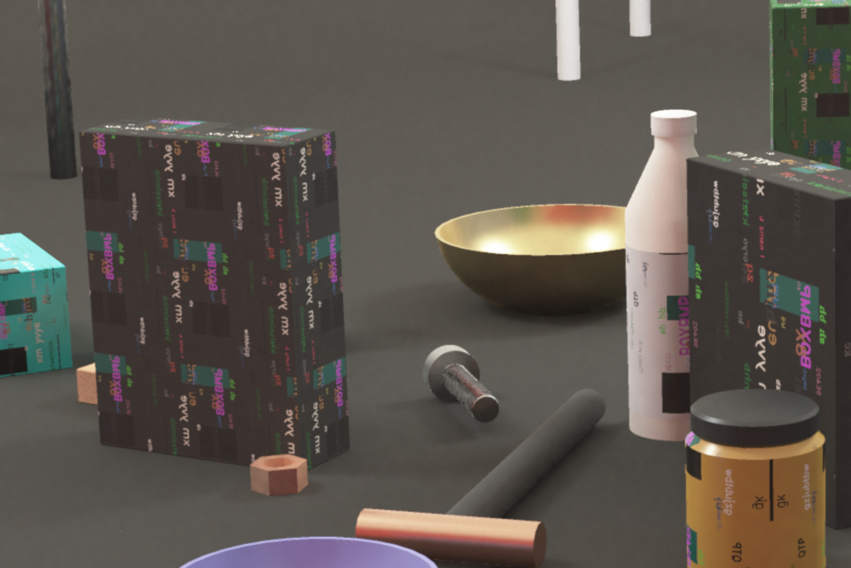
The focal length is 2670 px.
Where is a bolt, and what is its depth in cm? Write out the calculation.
Pixel: (459, 382)
Opposite edges: (446, 401), (478, 369)
Span in pixels = √((478 - 446)² + (401 - 369)²) = 45 px
Real span ≈ 3.2 cm
Depth = focal length × real span / span in pixels = 2670 × 3.2 / 45 = 189.9 cm
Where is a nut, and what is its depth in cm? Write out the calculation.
Pixel: (278, 475)
Opposite edges: (251, 477), (306, 472)
Span in pixels = √((306 - 251)² + (477 - 472)²) = 55 px
Real span ≈ 3.6 cm
Depth = focal length × real span / span in pixels = 2670 × 3.6 / 55 = 174.8 cm
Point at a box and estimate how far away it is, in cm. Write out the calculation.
Pixel: (216, 289)
Opposite edges: (206, 122), (222, 461)
Span in pixels = √((222 - 206)² + (461 - 122)²) = 339 px
Real span ≈ 22.7 cm
Depth = focal length × real span / span in pixels = 2670 × 22.7 / 339 = 178.8 cm
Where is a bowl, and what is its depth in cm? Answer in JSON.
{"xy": [540, 273], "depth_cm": 208.3}
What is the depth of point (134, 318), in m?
1.794
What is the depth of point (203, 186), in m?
1.740
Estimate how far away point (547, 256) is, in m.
2.075
